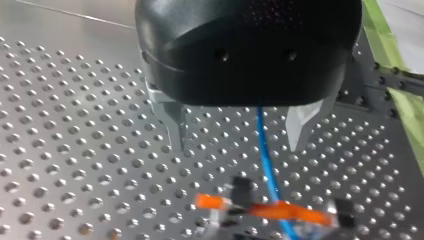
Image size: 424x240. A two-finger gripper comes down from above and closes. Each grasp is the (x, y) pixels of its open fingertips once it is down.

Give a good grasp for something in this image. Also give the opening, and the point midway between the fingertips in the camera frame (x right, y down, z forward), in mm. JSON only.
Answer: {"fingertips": [[251, 115], [291, 201]], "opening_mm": 81, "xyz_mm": [43, 20, 240]}

